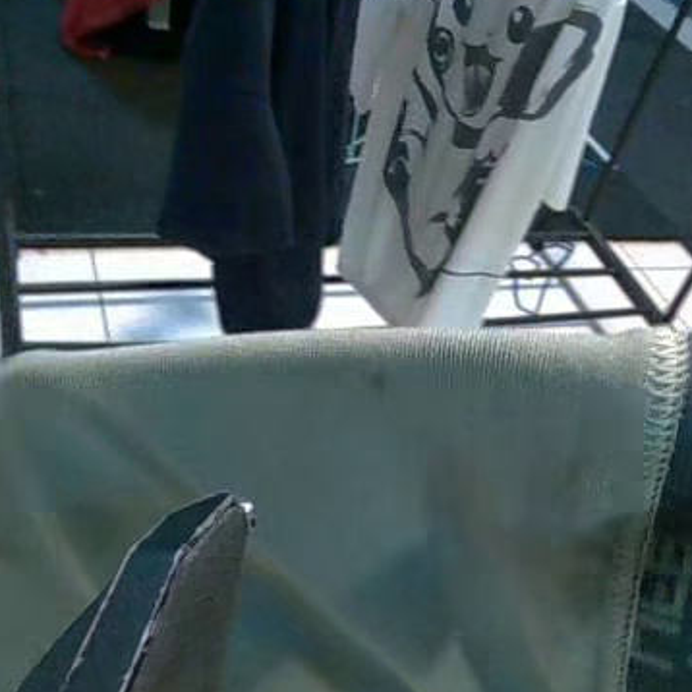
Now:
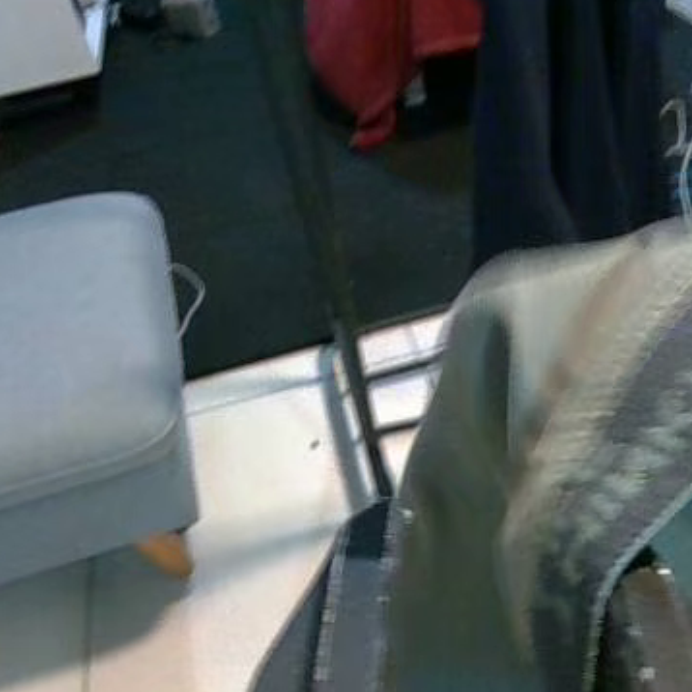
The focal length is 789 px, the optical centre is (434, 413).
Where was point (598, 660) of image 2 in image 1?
on the gripper
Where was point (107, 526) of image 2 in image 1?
out of view
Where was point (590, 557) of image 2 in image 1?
on the gripper
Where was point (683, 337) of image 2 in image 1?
moved
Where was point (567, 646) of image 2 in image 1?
on the gripper
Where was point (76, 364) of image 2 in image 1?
out of view
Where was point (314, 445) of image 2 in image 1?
out of view
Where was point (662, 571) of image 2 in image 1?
on the gripper
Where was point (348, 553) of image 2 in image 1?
on the gripper
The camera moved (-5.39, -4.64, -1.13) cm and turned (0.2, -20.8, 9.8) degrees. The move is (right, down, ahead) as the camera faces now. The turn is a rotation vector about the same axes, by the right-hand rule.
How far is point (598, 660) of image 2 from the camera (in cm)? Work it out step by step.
In image 1: it moves with the camera, so can't triangulate
Estimated depth ≈ 7.5 cm
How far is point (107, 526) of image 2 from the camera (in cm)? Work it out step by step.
In image 1: out of view, so can't triangulate
Estimated depth ≈ 90.0 cm
